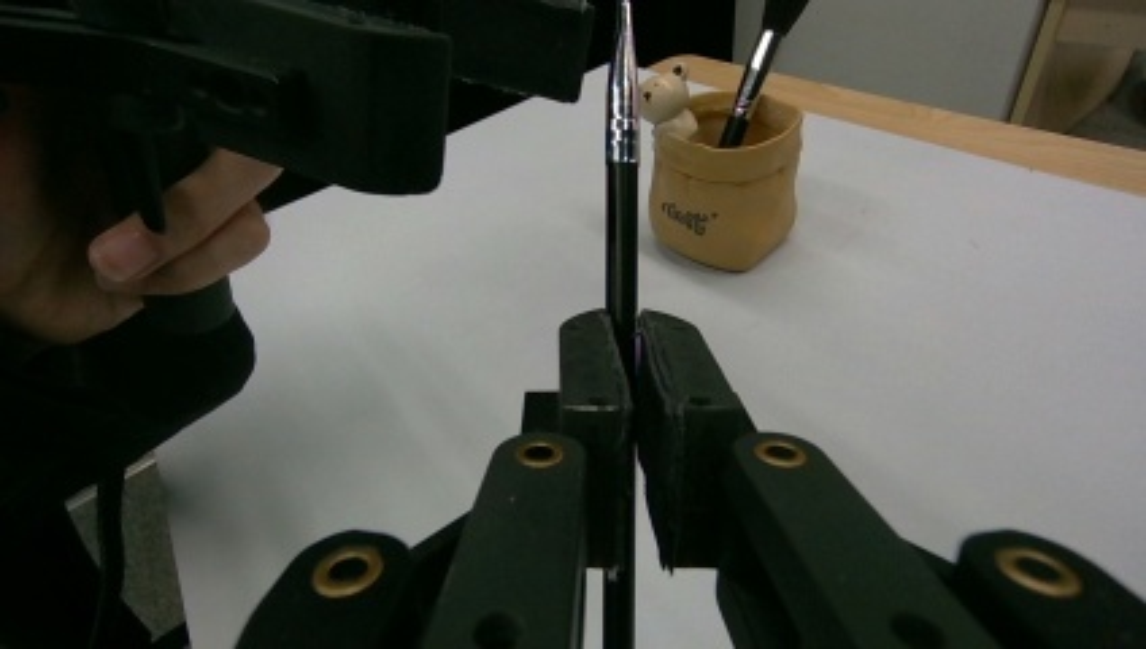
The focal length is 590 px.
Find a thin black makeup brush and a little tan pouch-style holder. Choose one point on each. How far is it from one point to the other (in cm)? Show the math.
Thin black makeup brush: pixel (620, 204), depth ~ 9.1 cm
Little tan pouch-style holder: pixel (728, 185), depth ~ 30.0 cm
Difference in the image plane ~ 9.0 cm
Depth difference = 30.0 - 9.1 = 20.9 cm
Total distance = sqrt(difference in the image plane**2 + depth difference**2) = sqrt(9.0**2 + 20.9**2) = 22.8 cm
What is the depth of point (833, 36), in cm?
136.3
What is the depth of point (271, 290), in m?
0.402
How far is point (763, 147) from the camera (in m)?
0.285
